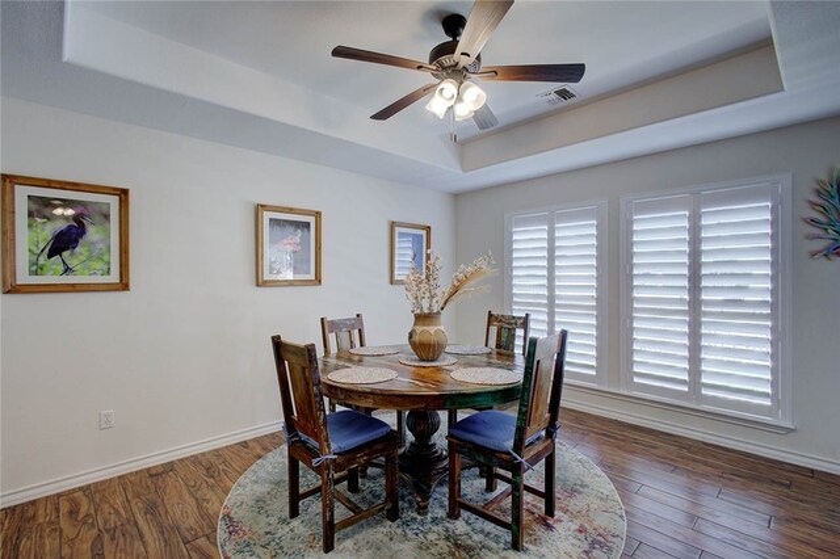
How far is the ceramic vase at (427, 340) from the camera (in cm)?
252.0
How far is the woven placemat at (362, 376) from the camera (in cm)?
217.4
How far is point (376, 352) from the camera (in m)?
2.928
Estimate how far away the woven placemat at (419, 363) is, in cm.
257.8
